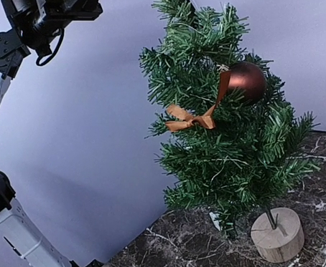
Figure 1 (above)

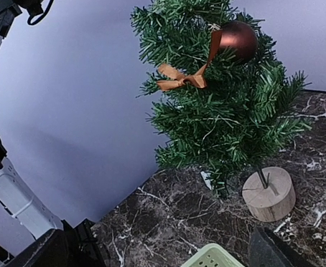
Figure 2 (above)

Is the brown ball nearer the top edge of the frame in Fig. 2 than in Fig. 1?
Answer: yes
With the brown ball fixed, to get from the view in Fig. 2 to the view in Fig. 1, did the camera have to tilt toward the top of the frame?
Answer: yes
